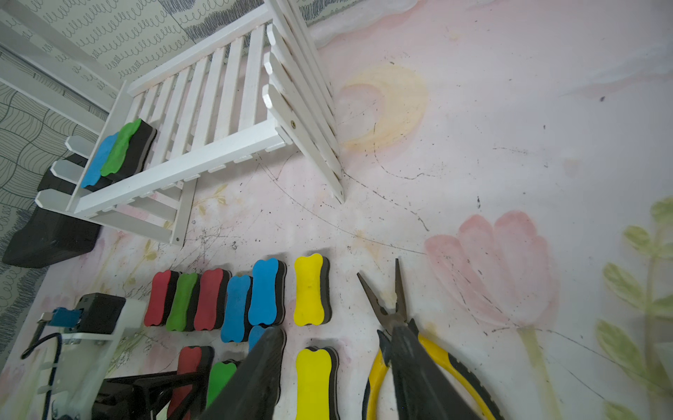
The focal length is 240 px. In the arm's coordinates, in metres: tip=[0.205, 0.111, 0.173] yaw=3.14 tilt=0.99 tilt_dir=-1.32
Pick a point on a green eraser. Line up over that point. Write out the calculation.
Green eraser: at (120, 149)
Spot straight below the gripper: (394, 337)
Offset right in the image ≈ -0.260 m
Offset up in the image ≈ 0.172 m
Image right, in the arm's axes = (cos(yaw), sin(yaw)) = (cos(3.14), sin(3.14)) = (-1.000, 0.002)
Image up, in the arm's axes = (-sin(yaw), cos(yaw)) = (-0.002, -1.000)
Move = offset right × image right + offset up × image up = -0.260 × (-1.000, 0.002) + 0.172 × (-0.002, -1.000) = (0.260, -0.173) m
New position = tip + move = (0.205, 0.111) + (0.260, -0.173) = (0.465, -0.062) m
Length of the move = √(0.260² + (-0.173)²) = 0.312 m
Lined up before the move (within 0.02 m)? 0.312 ≥ 0.02, so no
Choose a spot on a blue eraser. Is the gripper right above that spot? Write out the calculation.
Blue eraser: at (95, 164)
Spot straight below the gripper: (394, 337)
Offset right in the image ≈ -0.307 m
Offset up in the image ≈ 0.167 m
Image right, in the arm's axes = (cos(yaw), sin(yaw)) = (cos(3.14), sin(3.14)) = (-1.000, 0.002)
Image up, in the arm's axes = (-sin(yaw), cos(yaw)) = (-0.002, -1.000)
Move = offset right × image right + offset up × image up = -0.307 × (-1.000, 0.002) + 0.167 × (-0.002, -1.000) = (0.307, -0.168) m
New position = tip + move = (0.205, 0.111) + (0.307, -0.168) = (0.512, -0.057) m
Length of the move = √(0.307² + (-0.168)²) = 0.350 m
Lined up (within 0.02 m)? 0.350 ≥ 0.02, so no
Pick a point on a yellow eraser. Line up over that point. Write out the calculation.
Yellow eraser: at (313, 382)
Spot straight below the gripper: (394, 337)
Offset right in the image ≈ -0.078 m
Offset up in the image ≈ -0.036 m
Image right, in the arm's axes = (cos(yaw), sin(yaw)) = (cos(3.14), sin(3.14)) = (-1.000, 0.002)
Image up, in the arm's axes = (-sin(yaw), cos(yaw)) = (-0.002, -1.000)
Move = offset right × image right + offset up × image up = -0.078 × (-1.000, 0.002) + (-0.036) × (-0.002, -1.000) = (0.078, 0.036) m
New position = tip + move = (0.205, 0.111) + (0.078, 0.036) = (0.283, 0.147) m
Length of the move = √(0.078² + 0.036²) = 0.086 m
Lined up before the move (within 0.02 m)? 0.086 ≥ 0.02, so no
